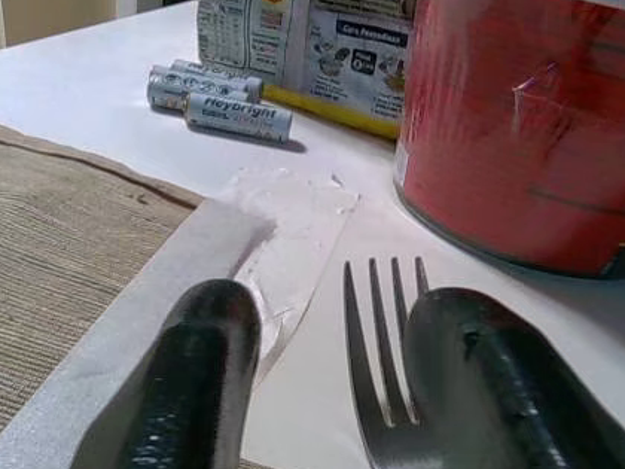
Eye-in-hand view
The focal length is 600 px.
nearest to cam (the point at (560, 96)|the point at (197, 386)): point at (197, 386)
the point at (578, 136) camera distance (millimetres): 180
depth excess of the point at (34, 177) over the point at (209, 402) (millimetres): 119
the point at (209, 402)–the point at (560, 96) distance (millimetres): 146
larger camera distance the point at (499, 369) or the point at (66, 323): point at (66, 323)
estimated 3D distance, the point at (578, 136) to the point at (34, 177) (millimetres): 168
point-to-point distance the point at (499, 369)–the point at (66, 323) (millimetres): 100
